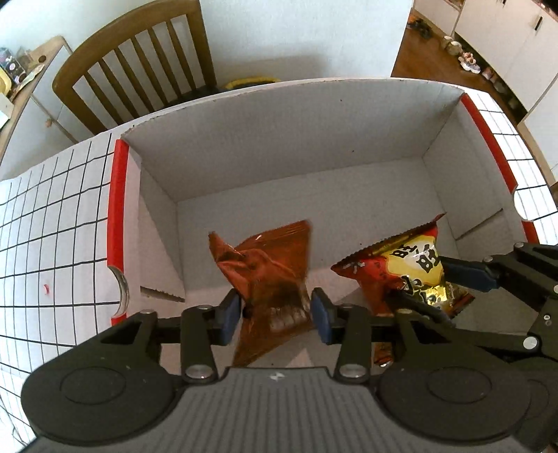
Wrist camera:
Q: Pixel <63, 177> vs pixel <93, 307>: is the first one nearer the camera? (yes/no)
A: No
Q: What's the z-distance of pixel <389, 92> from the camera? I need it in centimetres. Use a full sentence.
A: The camera's distance to pixel <389, 92> comes out to 16.3 cm.
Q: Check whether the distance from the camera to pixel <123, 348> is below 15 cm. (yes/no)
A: Yes
